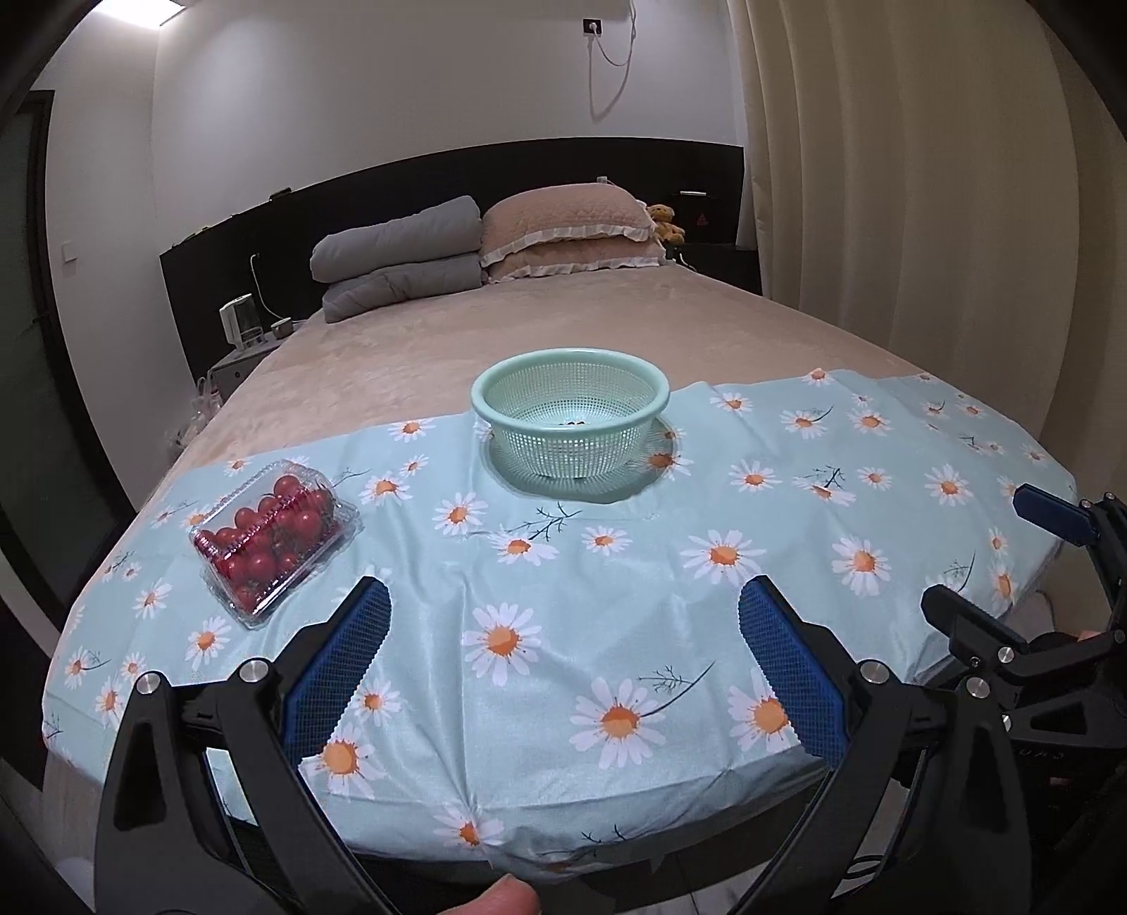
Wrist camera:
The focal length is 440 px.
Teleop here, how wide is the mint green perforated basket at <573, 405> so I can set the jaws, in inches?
~6.6 inches

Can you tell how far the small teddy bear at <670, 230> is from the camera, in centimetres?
~173.0 centimetres

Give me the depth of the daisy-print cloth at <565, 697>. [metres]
~0.251 metres

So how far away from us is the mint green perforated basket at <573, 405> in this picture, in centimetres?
~55.8 centimetres

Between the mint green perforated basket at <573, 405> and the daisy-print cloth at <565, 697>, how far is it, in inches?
~14.9 inches

